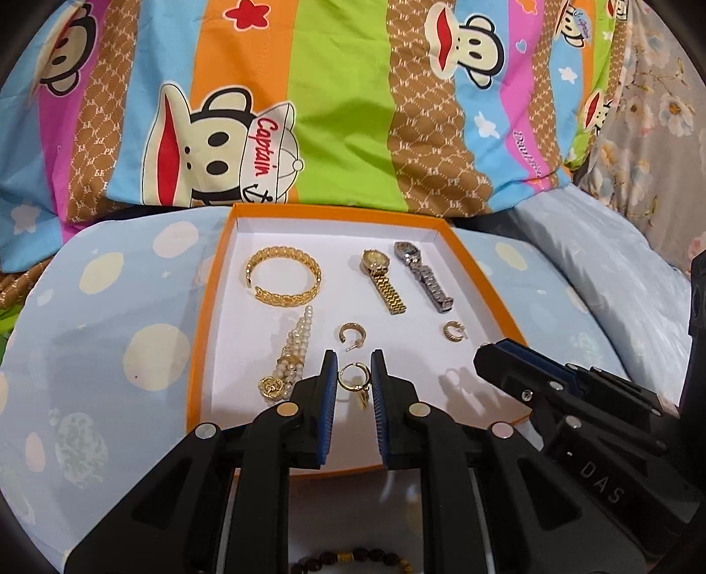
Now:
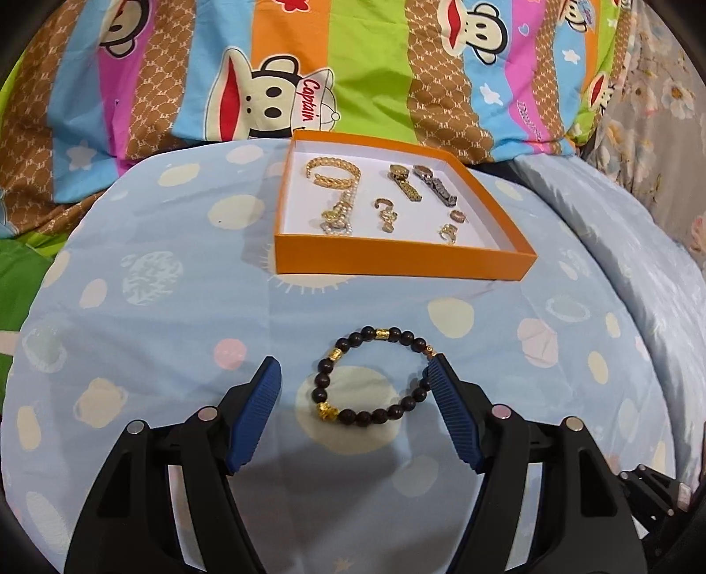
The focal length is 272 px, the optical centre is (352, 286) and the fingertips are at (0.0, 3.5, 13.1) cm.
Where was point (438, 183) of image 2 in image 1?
[428, 274]
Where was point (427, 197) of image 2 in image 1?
[414, 301]
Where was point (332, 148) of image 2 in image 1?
[285, 226]
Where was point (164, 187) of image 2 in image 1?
[84, 294]
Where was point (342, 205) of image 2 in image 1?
[288, 362]
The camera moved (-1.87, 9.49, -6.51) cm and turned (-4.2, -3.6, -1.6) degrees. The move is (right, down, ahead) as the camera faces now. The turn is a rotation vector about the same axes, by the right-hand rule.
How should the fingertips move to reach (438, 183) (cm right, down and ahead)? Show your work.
Same point in image 1: (428, 274)
Lens distortion: too large to triangulate
Depth ≈ 28.7 cm
Right of the camera ≈ 9.9 cm
Down from the camera ≈ -11.9 cm
Offset = (right, down, depth) - fingertips = (9.9, -11.9, 28.7) - (0.0, 3.5, 13.1) = (9.9, -15.4, 15.6) cm
Between the fingers? no
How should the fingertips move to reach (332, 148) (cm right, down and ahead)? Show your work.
Same point in image 1: (285, 226)
Lens distortion: too large to triangulate
Depth ≈ 30.0 cm
Right of the camera ≈ -2.4 cm
Down from the camera ≈ -16.8 cm
Offset = (right, down, depth) - fingertips = (-2.4, -16.8, 30.0) - (0.0, 3.5, 13.1) = (-2.4, -20.3, 16.9) cm
Between the fingers? no
